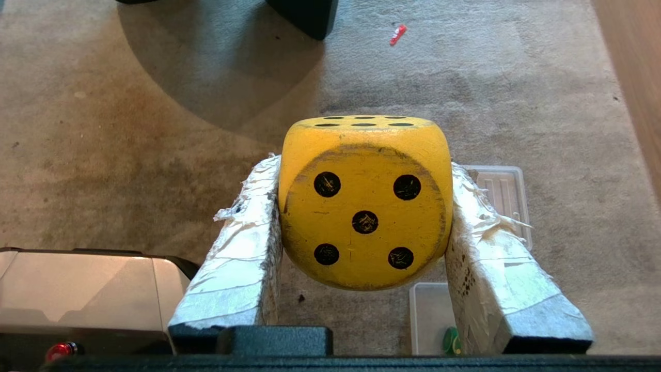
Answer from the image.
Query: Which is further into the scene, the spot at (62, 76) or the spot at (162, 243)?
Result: The spot at (62, 76)
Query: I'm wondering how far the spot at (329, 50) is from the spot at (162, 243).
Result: 58.9 cm
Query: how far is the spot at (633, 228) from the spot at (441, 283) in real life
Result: 44.3 cm
